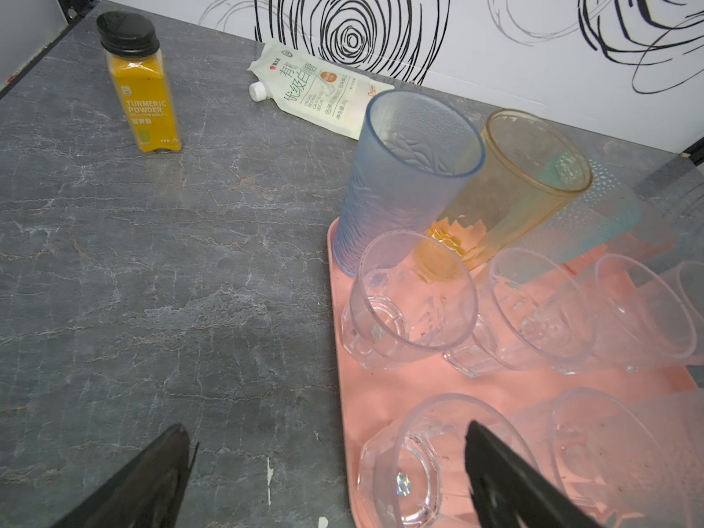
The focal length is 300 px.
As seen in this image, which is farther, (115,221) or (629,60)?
(629,60)

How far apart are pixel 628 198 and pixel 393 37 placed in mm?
424

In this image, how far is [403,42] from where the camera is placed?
525 millimetres

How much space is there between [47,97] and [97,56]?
9.1 centimetres

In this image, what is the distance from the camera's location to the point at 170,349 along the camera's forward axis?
0.721ft

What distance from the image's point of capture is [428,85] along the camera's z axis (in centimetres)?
57.8

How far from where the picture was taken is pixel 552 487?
7.0 cm

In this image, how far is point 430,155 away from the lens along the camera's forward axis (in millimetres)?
248

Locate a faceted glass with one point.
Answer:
[407, 461]

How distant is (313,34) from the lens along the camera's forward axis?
0.51m

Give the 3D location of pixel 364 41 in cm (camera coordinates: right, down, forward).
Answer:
(2.0, -35.9, 52.1)

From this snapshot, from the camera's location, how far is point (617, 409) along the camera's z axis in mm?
200

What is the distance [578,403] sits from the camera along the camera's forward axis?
20.3 cm

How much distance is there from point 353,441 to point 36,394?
0.734 ft

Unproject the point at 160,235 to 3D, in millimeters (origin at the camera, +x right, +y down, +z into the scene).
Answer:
(-179, -25, 263)

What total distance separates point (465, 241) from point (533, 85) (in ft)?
1.61

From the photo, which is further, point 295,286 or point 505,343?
point 295,286

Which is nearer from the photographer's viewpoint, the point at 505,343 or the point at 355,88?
the point at 505,343
